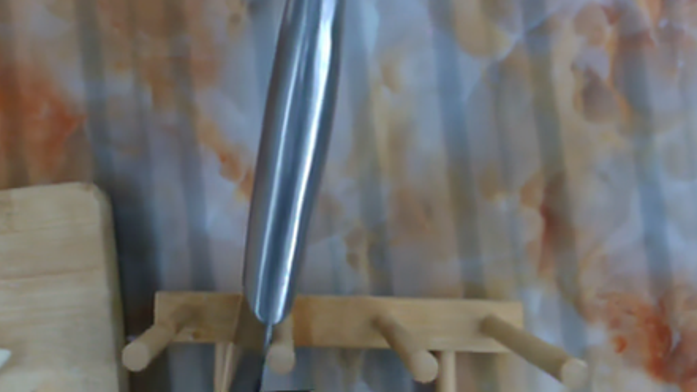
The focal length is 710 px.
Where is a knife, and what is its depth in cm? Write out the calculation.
Pixel: (305, 62)
Edge pixels: (253, 189), (314, 199)
Size in the image = √((314 - 253)² + (199 - 189)²) = 62 px
Real size ≈ 2.0 cm
Depth = focal length × real size / size in the image = 710 × 2.0 / 62 = 22.9 cm
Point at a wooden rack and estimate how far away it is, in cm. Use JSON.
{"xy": [489, 324], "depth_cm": 29.7}
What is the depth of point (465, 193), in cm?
31.7
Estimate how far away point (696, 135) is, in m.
0.312
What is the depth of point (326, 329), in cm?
30.6
